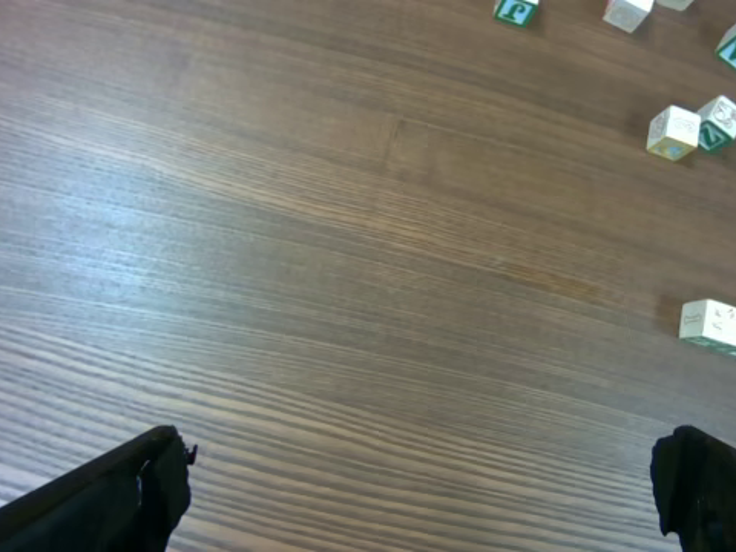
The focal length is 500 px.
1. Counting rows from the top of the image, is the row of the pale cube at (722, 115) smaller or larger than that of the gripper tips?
Smaller
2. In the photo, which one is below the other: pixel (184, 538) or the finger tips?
Pixel (184, 538)
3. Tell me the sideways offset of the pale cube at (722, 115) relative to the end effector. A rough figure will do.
249 millimeters right
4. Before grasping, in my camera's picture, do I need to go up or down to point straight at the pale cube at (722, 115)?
Up
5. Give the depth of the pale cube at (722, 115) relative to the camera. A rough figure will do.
421 millimeters
